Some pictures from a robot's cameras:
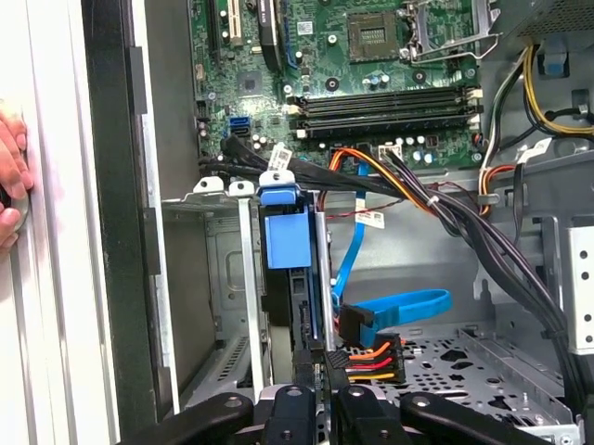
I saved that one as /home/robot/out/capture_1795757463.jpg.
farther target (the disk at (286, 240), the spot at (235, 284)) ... the spot at (235, 284)
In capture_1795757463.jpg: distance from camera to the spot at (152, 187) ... 7 inches
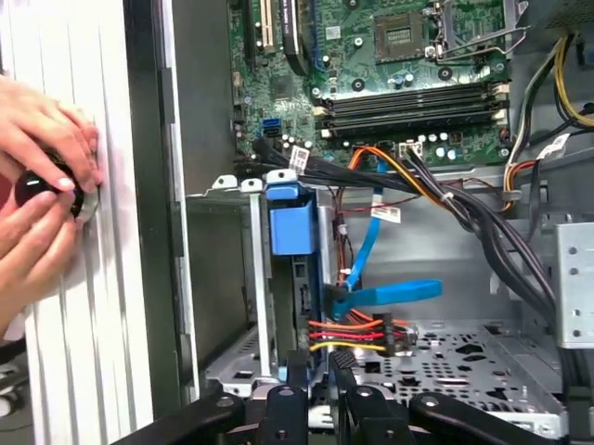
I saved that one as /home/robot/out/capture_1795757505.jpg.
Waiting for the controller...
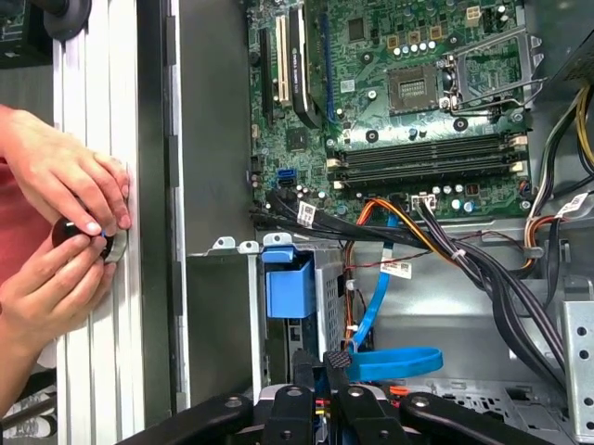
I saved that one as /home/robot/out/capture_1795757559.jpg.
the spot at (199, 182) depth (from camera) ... 10 inches
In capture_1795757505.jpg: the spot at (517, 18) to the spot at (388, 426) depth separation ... 8 inches
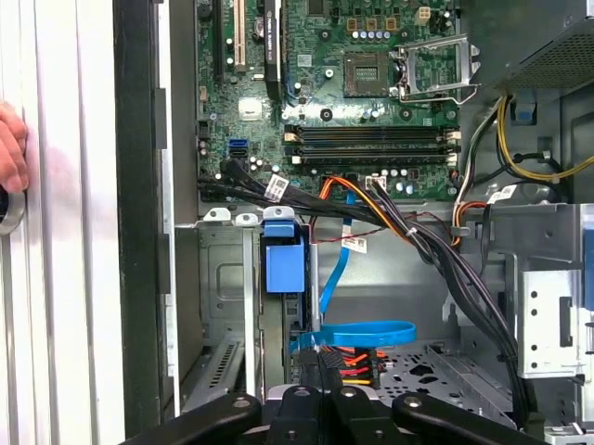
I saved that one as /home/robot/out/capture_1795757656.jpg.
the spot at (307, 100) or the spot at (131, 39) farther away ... the spot at (307, 100)
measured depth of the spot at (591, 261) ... 8 inches
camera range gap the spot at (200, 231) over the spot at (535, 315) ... 6 inches
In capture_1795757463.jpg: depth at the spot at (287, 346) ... 7 inches
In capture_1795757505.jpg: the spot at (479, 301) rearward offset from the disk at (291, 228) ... 5 inches
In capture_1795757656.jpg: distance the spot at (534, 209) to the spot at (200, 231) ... 11 inches
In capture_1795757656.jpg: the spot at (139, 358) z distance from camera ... 7 inches
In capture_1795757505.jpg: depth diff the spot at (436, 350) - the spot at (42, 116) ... -3 inches
